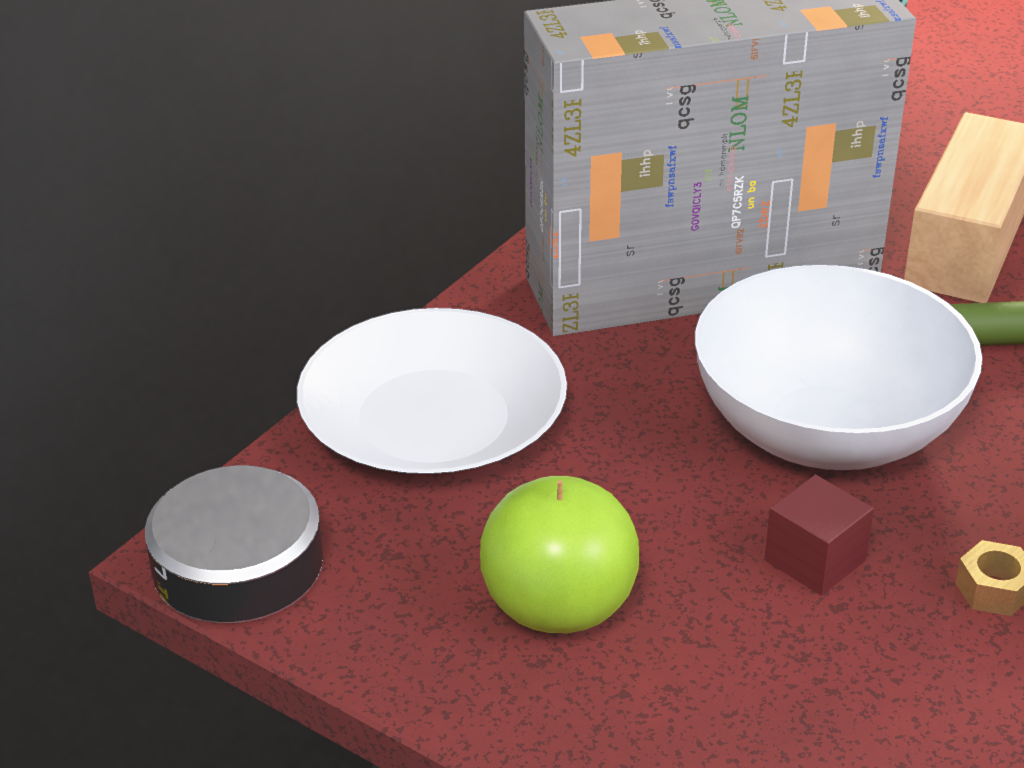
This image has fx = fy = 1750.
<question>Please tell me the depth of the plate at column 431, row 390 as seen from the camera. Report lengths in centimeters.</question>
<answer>about 98.8 cm</answer>
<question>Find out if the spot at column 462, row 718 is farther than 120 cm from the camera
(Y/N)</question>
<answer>N</answer>
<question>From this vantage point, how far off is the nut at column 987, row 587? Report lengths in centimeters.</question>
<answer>about 84.1 cm</answer>
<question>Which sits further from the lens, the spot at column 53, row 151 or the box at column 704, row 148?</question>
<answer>the spot at column 53, row 151</answer>
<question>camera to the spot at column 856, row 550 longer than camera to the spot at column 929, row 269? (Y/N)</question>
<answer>N</answer>
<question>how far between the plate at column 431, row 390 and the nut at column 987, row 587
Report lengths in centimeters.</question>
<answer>about 32.4 cm</answer>
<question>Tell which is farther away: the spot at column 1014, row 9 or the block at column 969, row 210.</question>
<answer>the spot at column 1014, row 9</answer>
